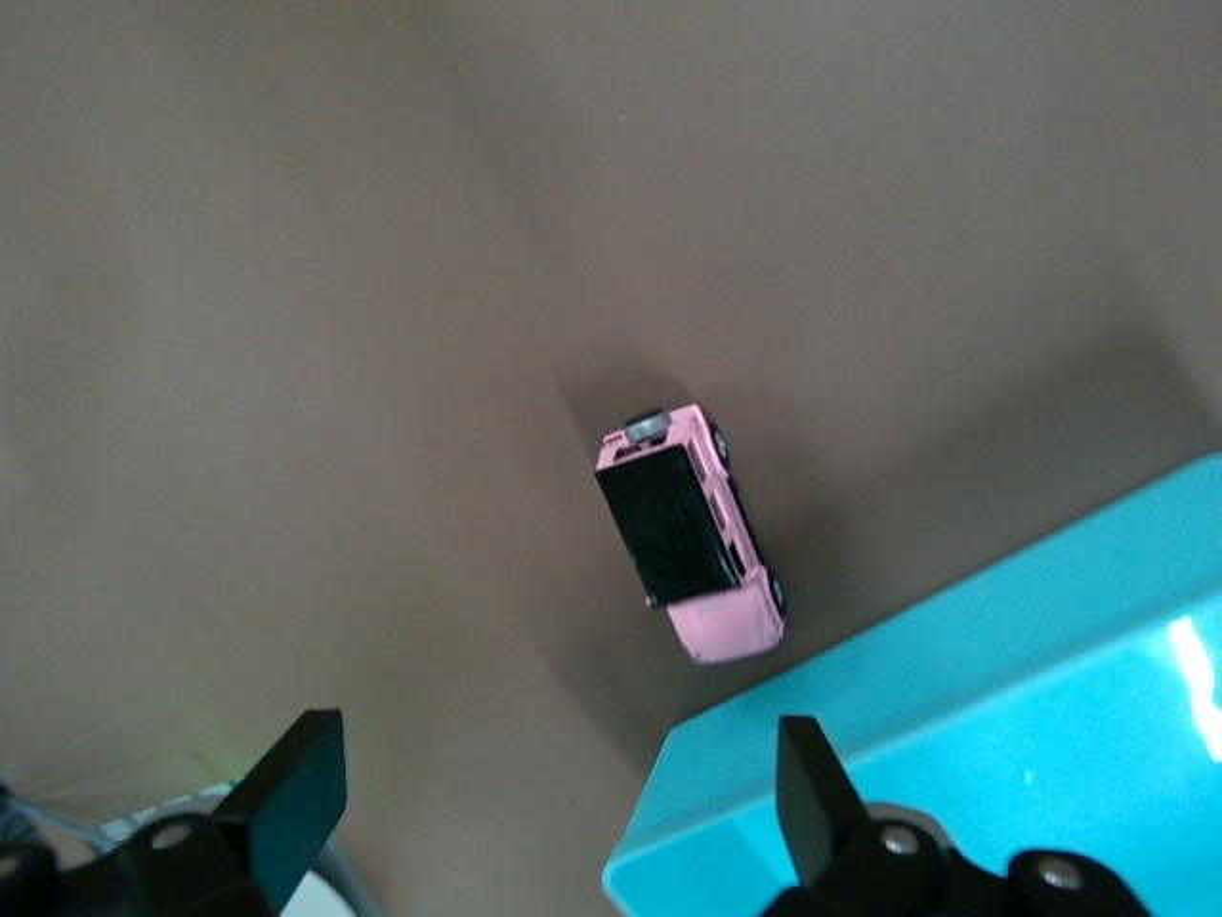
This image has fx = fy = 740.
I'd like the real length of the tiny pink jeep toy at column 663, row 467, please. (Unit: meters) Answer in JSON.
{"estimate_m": 0.126}
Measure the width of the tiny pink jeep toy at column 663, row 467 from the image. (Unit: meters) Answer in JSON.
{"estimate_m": 0.058}
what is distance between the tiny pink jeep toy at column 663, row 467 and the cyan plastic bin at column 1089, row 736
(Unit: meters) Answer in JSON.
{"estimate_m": 0.247}
